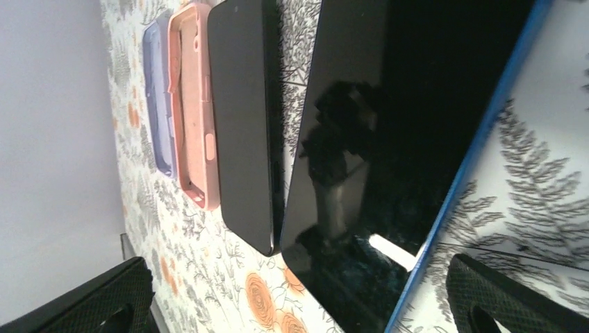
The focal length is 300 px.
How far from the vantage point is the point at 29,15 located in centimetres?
55.7

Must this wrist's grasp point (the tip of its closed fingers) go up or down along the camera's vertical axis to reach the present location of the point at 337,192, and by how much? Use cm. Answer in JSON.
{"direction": "up", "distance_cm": 2.4}

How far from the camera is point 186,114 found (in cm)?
26.2

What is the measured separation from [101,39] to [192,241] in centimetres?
56.4

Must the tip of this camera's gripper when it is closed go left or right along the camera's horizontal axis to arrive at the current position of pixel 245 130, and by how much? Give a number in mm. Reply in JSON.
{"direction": "left", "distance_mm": 31}

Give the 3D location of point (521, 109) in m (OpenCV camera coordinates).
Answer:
(0.059, -0.016, 0.077)

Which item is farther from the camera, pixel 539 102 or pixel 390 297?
pixel 390 297

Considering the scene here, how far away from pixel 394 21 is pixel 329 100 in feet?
0.121

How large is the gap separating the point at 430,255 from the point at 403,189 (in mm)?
26

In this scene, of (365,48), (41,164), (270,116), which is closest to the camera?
(365,48)

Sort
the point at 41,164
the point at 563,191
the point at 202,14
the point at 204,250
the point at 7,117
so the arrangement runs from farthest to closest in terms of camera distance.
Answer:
the point at 41,164 → the point at 7,117 → the point at 204,250 → the point at 202,14 → the point at 563,191

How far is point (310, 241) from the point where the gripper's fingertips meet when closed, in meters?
0.048

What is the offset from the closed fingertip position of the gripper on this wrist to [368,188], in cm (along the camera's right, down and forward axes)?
(2.5, -2.7, 1.5)

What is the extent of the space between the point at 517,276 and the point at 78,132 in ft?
2.636

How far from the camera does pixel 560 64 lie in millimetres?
70

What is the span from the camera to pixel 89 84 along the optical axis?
64.5cm

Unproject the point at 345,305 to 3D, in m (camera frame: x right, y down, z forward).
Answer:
(0.022, 0.060, 0.130)

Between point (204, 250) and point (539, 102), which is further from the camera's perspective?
point (204, 250)

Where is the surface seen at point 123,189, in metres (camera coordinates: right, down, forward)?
(-0.382, 0.044, 0.658)

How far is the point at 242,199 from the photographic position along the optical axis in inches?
7.53

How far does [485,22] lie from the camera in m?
0.074

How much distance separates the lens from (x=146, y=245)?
53.0cm

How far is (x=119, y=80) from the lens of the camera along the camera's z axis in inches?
20.66

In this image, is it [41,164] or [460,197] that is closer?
[460,197]

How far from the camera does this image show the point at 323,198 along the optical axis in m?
0.132

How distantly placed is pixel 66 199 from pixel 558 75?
2.831 ft

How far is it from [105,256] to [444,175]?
3.007 feet
